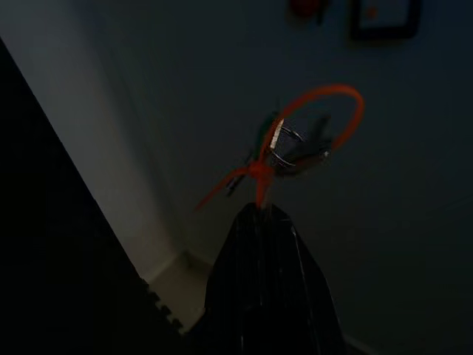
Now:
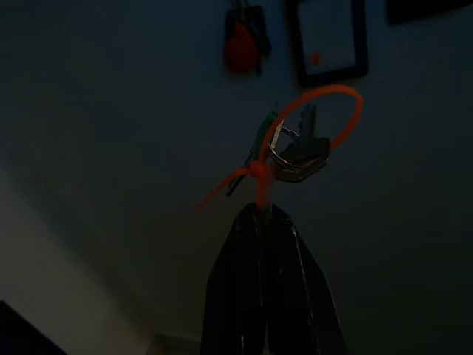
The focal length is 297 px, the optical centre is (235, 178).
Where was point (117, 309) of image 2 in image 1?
[160, 217]
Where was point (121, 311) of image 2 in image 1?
[163, 220]
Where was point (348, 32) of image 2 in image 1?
out of view
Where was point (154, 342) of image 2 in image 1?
[182, 257]
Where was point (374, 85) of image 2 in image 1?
[420, 49]
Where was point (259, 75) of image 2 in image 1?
[317, 21]
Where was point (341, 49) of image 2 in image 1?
[395, 7]
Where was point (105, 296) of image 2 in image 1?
[153, 202]
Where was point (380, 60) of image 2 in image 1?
[432, 24]
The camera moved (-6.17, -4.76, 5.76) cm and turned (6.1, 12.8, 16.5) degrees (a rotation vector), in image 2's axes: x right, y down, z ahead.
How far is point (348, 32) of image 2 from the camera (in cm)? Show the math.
In image 1: out of view, so can't triangulate
Depth by eye ≈ 27.8 cm
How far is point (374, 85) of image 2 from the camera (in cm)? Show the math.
In image 1: (420, 49)
Lens distortion: small
Without the rotation = (420, 49) rotated by (-6.1, -12.8, -16.5) degrees = (300, 62)
Shift in x = 300 − 374 = -74 px
Pixels from centre = 300 − 235 = 65 px
Depth = (focal length × move right − pixels from centre × move ahead) / shift = (297 × (-6.17) − 65 × 5.76) / (-74) = (-1832.49 − 374.4) / (-74) = -2206.89 / (-74) = 29.8 cm
